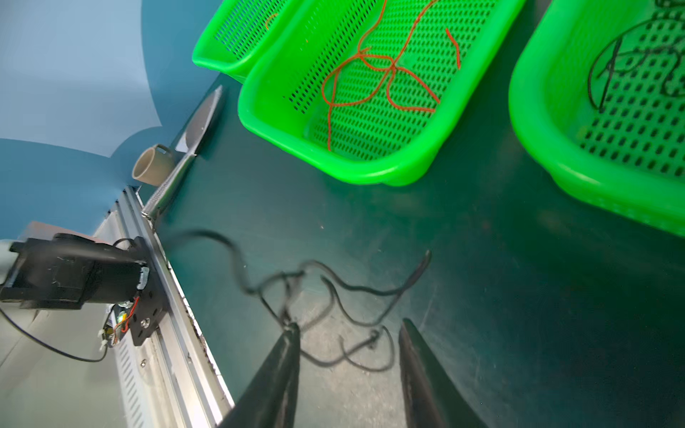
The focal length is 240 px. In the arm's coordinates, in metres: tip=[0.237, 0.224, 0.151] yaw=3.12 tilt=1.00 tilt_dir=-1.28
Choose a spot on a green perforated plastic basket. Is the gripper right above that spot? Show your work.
Green perforated plastic basket: at (537, 141)
Going straight down, the gripper lands at: (414, 335)
Offset right in the image ≈ 0.096 m
Offset up in the image ≈ 0.090 m
Image right, in the arm's axes = (cos(yaw), sin(yaw)) = (cos(3.12), sin(3.12)) = (-1.000, 0.022)
Image up, in the arm's axes = (-sin(yaw), cos(yaw)) = (-0.022, -1.000)
Move = offset right · image right + offset up · image up = 0.096 · (-1.000, 0.022) + 0.090 · (-0.022, -1.000) = (-0.098, -0.088) m
Goal = tip + move = (0.237, 0.224) + (-0.098, -0.088) = (0.139, 0.136) m
Length of the move = √((-0.098)² + (-0.088)²) = 0.132 m
Lined up (within 0.02 m)? 0.132 ≥ 0.02, so no
